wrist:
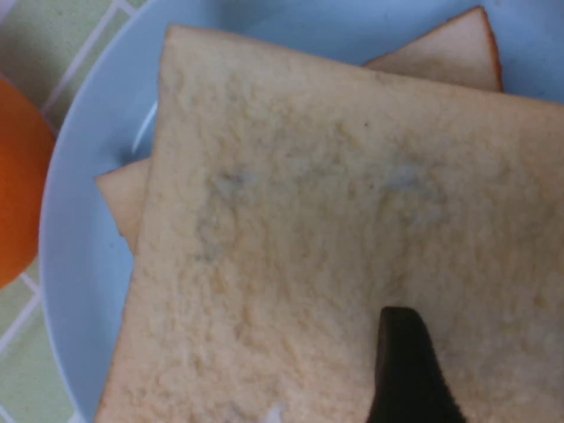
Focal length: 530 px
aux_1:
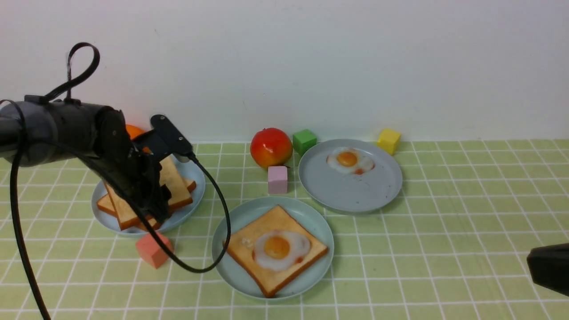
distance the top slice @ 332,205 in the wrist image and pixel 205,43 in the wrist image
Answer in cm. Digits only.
4.8

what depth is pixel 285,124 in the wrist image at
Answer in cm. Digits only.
11.9

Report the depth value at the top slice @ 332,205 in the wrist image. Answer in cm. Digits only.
11.7

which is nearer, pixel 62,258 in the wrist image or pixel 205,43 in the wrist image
pixel 205,43 in the wrist image

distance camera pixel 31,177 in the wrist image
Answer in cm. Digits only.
17.0

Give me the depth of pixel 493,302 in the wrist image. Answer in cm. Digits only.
10.9

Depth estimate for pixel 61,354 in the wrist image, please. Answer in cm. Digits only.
16.6

